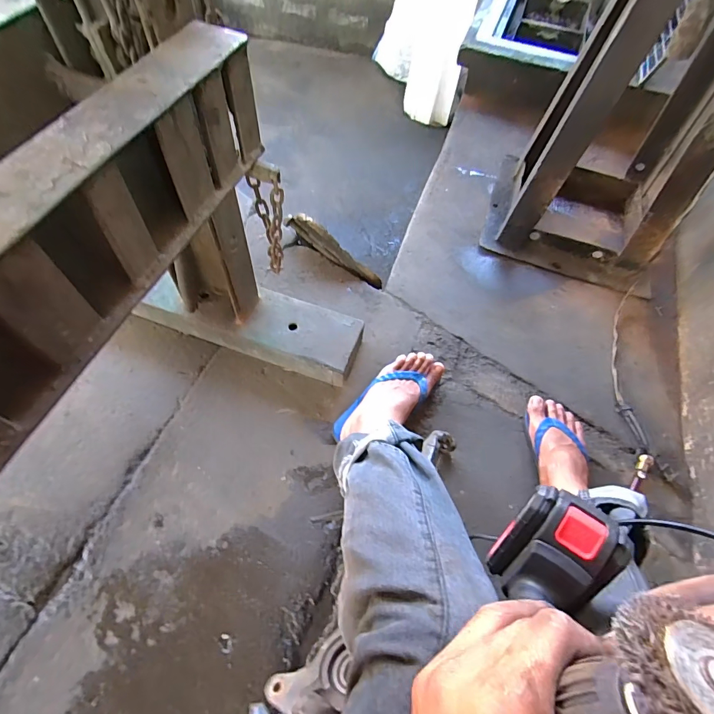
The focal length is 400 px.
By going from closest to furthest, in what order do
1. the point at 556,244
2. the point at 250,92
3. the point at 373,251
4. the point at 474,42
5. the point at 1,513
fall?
the point at 250,92, the point at 1,513, the point at 556,244, the point at 474,42, the point at 373,251

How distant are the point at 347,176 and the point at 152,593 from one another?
251.1 cm

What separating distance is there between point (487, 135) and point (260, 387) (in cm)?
114.4

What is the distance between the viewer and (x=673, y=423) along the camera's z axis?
32.48 inches

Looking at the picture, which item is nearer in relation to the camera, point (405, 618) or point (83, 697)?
point (405, 618)

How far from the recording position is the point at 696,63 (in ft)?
2.99

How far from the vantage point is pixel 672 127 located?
3.344ft

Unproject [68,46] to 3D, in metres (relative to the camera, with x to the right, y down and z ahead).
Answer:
(-0.306, -0.328, 0.429)

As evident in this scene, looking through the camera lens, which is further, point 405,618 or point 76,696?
point 76,696

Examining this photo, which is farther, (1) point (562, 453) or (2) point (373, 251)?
(2) point (373, 251)

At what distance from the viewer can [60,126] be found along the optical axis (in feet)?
1.03

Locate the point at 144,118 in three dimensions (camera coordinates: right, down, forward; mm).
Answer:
(-173, -194, 328)

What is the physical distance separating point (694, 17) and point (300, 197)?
183.5 centimetres

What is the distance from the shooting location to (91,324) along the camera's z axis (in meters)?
0.35

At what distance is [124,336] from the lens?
0.85 meters

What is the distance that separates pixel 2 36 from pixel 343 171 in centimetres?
242.2

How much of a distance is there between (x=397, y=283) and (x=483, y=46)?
104.8 cm

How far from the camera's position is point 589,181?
1240mm

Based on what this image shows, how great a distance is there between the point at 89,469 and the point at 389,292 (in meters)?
0.69

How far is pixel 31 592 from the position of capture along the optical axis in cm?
61.5

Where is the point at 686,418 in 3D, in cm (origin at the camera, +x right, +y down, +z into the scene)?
(66.7, 12.5, 81.9)

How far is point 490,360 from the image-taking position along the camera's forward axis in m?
0.87

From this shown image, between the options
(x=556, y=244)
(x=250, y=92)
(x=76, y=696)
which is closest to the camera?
(x=250, y=92)
